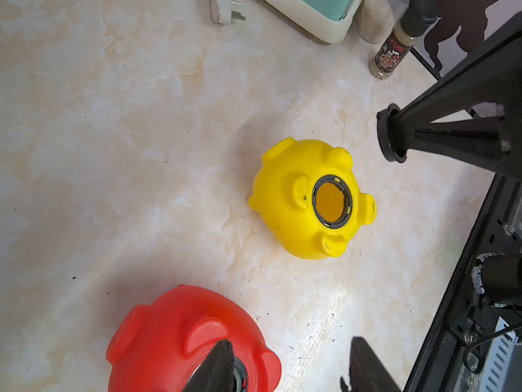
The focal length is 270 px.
**Tell me the gap between the fingertips and the spice bottle at pixel (421, 13). (Unit: centimeters) Roughly is fine. Leave out the unit.**
40

**distance from fingertips to the yellow piggy bank at pixel (307, 198) in centimeters? Roughly is fine. Leave out the unit.**
15

